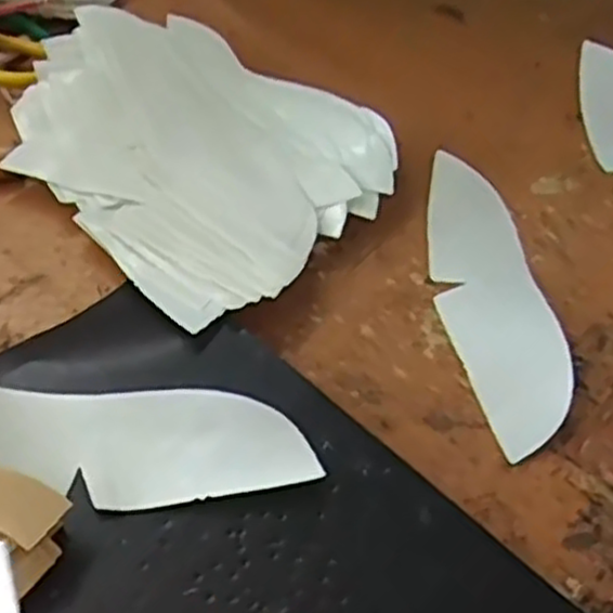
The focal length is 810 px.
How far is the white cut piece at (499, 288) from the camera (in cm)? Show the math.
Edge pixels: (434, 158), (555, 431)
Real span ≈ 18.1 cm
Span in pixels = √((555 - 434)² + (431 - 158)²) = 299 px
Distance = focal length × real span / span in pixels = 810 × 18.1 / 299 = 49.0 cm
